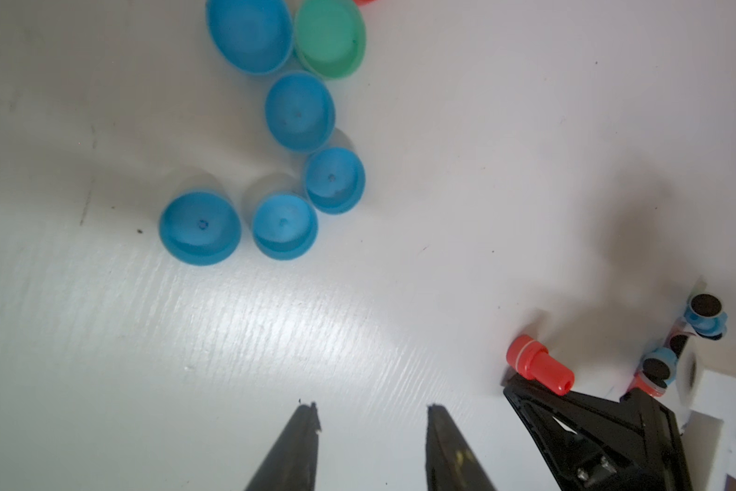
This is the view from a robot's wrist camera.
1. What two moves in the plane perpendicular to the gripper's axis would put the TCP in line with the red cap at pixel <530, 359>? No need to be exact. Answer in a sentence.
In the gripper's frame, pointing the fingers straight at the red cap at pixel <530, 359> calls for a shift of 11 cm to the right and 8 cm down.
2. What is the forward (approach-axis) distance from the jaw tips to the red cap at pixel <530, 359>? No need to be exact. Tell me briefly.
The red cap at pixel <530, 359>: 10 cm.
